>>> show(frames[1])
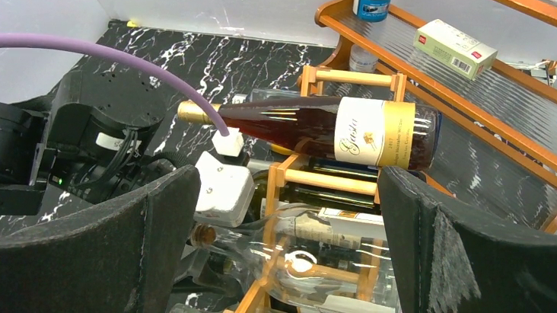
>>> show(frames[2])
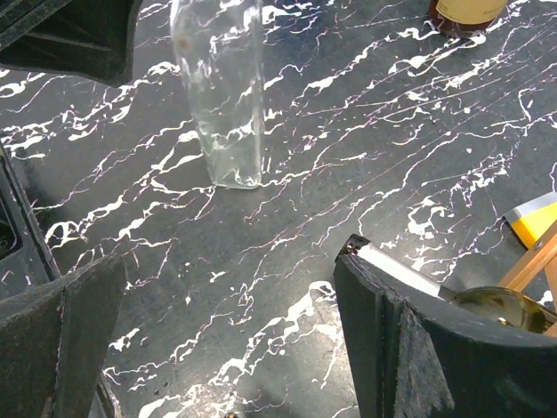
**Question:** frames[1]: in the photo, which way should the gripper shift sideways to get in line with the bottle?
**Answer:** Right.

